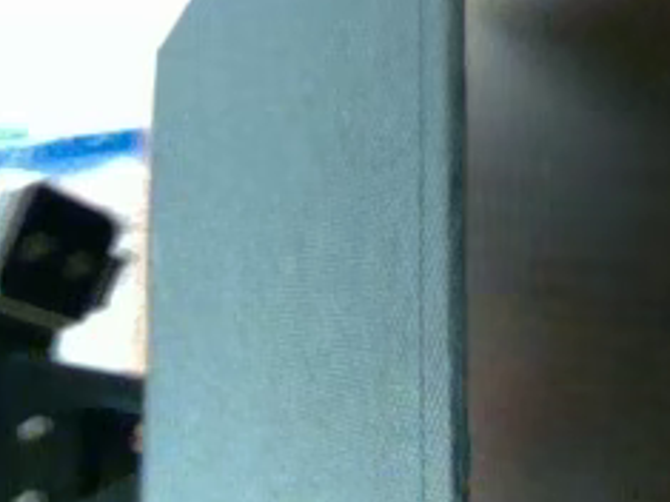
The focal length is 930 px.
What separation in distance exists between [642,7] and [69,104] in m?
0.803

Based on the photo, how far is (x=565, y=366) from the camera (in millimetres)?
229

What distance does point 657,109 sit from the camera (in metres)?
0.200

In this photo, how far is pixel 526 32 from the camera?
26.0cm

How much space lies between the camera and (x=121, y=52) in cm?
95.2

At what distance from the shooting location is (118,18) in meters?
0.931

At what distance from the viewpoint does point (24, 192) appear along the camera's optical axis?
1.109 ft

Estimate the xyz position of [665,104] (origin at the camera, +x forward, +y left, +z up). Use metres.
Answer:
(0.197, -0.074, 0.033)

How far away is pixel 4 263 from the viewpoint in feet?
1.078

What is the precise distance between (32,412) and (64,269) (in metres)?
0.058

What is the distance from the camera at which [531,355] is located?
24.5 cm

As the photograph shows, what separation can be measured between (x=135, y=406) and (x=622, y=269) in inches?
6.34

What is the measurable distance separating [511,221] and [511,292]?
20mm

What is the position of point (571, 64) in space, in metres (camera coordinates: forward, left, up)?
(0.235, -0.062, 0.049)

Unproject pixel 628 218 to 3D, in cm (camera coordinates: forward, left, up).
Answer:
(20.7, -6.8, 0.8)

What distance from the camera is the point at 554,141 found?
0.241 metres
